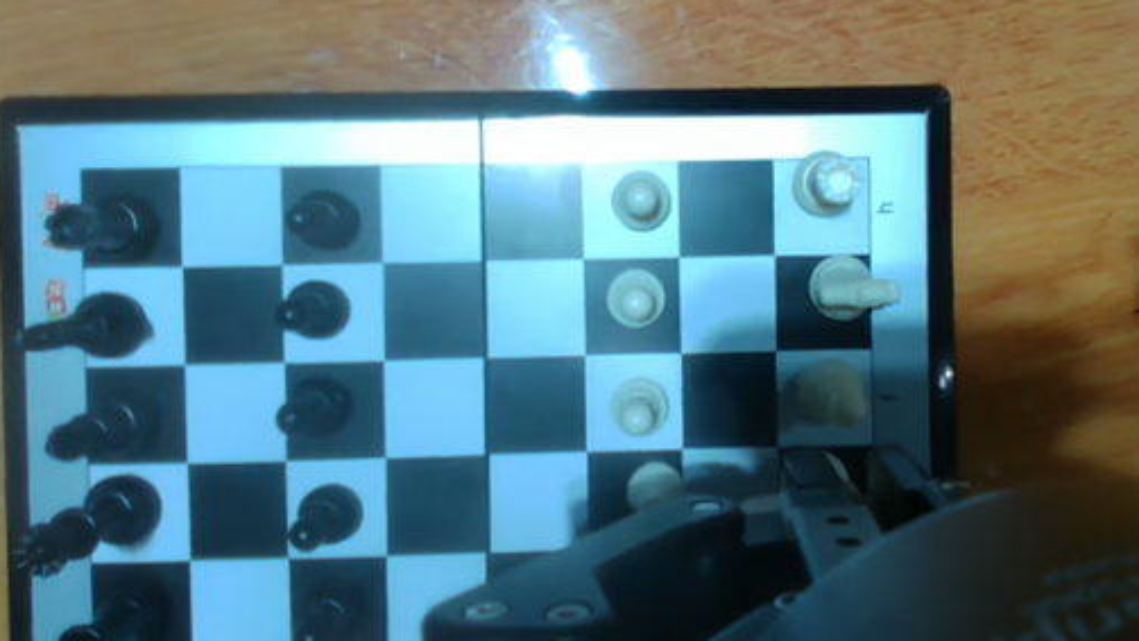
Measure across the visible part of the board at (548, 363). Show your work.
Actual span ≈ 21.9 cm
Edge pixels: (6, 372), (950, 357)
Span in pixels = √((950 - 6)² + (372 - 357)²) = 944 px
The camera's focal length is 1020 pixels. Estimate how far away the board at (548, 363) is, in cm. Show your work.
Distance from the camera = focal length × actual span / span in pixels = 1020 × 21.9 / 944 = 23.7 cm
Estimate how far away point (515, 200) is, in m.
0.237
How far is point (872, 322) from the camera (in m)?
0.242
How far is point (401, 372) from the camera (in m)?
0.237
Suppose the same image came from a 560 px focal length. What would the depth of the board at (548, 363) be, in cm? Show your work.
Distance from the camera = focal length × actual span / span in pixels = 560 × 21.9 / 944 = 13.0 cm
